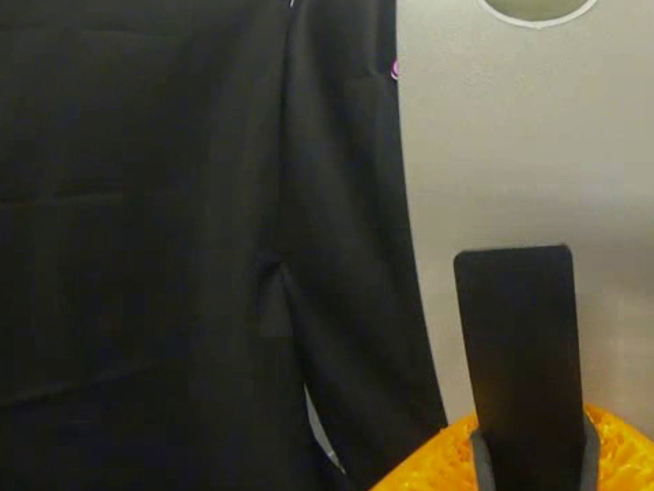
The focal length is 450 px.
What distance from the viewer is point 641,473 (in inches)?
2.87

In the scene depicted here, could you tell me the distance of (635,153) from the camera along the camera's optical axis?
9.9 centimetres

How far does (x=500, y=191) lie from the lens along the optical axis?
0.124 m

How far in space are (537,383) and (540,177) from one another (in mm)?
69

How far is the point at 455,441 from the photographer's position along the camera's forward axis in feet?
0.374

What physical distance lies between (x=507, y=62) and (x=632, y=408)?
0.140m

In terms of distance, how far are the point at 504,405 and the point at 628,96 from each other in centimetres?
11.0

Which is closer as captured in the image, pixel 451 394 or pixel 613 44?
pixel 613 44

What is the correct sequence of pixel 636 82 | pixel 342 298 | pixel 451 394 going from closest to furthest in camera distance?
pixel 636 82
pixel 451 394
pixel 342 298

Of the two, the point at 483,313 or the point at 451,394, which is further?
the point at 451,394

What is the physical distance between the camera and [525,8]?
112 millimetres

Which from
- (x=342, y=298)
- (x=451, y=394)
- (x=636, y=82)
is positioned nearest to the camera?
(x=636, y=82)

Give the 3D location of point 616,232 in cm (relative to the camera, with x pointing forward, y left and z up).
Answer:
(10.6, -8.3, 0.4)

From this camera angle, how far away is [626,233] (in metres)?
0.104

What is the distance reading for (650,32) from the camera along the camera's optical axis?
0.297 feet

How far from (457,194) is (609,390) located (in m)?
0.091

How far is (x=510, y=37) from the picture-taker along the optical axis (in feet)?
0.381

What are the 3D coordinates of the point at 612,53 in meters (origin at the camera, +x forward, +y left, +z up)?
(0.098, -0.080, 0.068)

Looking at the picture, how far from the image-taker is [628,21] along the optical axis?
94 mm

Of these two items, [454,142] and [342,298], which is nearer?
[454,142]

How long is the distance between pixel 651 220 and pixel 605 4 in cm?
8.3

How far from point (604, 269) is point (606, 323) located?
20mm

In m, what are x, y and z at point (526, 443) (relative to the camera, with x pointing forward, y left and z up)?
(0.103, -0.050, -0.065)
